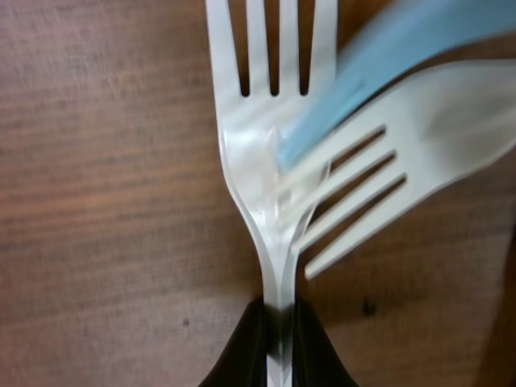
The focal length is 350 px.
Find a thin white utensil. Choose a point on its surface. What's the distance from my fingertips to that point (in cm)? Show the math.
Where the fingertips would meet: pixel (277, 317), depth ~ 9.5 cm
Thin white utensil: pixel (458, 113), depth ~ 7.9 cm
Forward = object depth - fingertip depth = 7.9 - 9.5 = -1.6 cm
Right of the fingertips ~ 4.1 cm
Down from the fingertips ~ -5.2 cm
Straight-line distance = sqrt(forward**2 + right**2 + down**2) = sqrt((-1.6)**2 + 4.1**2 + (-5.2)**2) = 6.8 cm
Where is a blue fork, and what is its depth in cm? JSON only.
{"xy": [423, 27], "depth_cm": 7.4}
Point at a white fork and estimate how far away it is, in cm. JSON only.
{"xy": [257, 116], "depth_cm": 8.0}
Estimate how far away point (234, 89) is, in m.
0.08
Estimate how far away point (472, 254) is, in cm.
9.1
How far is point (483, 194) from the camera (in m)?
0.09
